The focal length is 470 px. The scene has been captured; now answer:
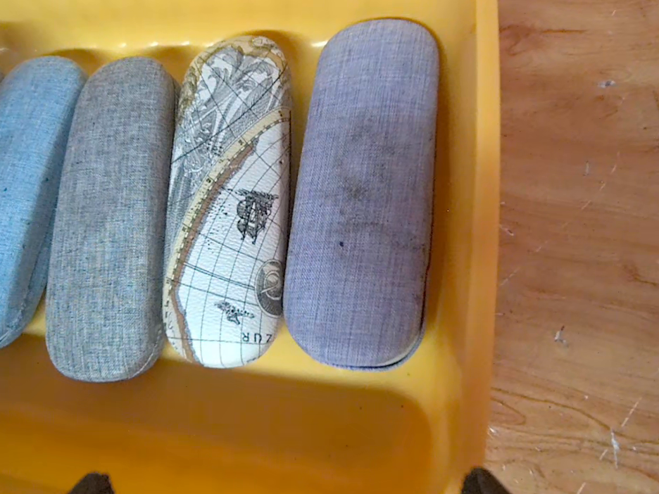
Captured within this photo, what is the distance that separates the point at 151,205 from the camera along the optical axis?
0.730 feet

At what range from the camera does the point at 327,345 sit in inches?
7.91

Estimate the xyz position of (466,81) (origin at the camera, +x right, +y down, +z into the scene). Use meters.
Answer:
(0.054, -0.063, 0.195)

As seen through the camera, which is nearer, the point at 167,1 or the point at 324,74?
the point at 324,74

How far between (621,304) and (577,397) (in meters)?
0.043

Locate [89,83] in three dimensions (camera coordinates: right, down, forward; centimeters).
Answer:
(-13.4, -8.5, 24.8)

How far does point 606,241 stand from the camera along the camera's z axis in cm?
22.6

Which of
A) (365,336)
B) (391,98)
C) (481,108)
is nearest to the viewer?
(481,108)

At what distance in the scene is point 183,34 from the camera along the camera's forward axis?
0.277m

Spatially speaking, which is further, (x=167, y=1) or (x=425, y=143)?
(x=167, y=1)

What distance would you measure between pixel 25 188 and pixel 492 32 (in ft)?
0.768

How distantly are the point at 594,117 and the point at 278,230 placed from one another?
0.534 feet

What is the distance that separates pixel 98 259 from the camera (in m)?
0.218

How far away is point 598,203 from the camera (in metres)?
0.231

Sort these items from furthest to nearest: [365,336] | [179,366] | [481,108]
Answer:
[179,366] > [365,336] > [481,108]

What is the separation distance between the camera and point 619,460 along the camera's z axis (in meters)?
0.206

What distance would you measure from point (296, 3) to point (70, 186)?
0.149 meters

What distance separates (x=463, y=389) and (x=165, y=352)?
0.510ft

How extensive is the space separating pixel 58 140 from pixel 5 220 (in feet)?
0.158

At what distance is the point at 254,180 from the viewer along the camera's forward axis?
0.217m

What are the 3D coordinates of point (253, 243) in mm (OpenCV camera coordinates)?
(-35, -2, 210)

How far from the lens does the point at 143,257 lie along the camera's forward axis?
218mm
